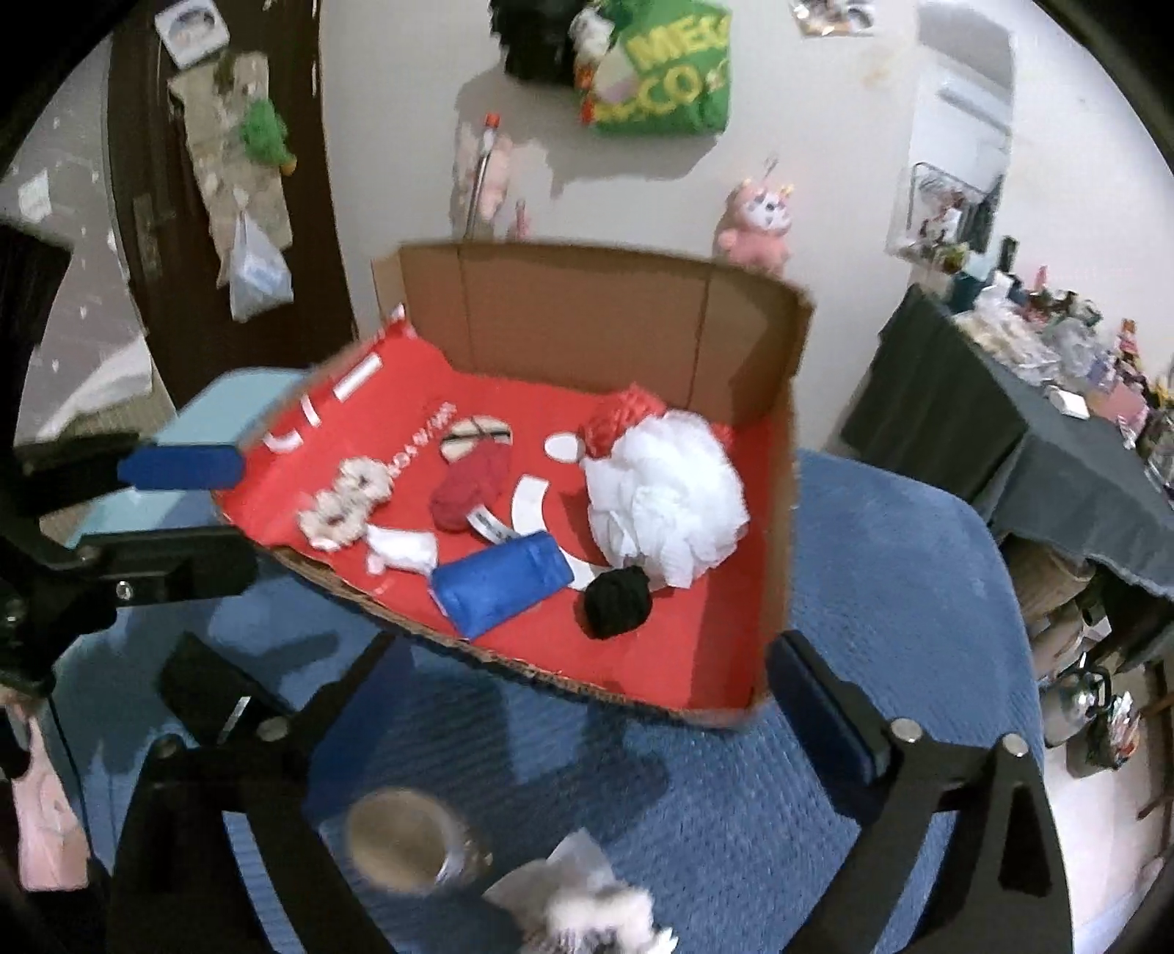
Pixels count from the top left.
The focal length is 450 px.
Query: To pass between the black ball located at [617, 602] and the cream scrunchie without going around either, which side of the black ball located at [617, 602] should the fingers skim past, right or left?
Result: left
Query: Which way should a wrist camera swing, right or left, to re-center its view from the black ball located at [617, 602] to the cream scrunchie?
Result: left
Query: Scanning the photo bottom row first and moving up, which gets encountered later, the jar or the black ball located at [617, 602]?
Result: the black ball
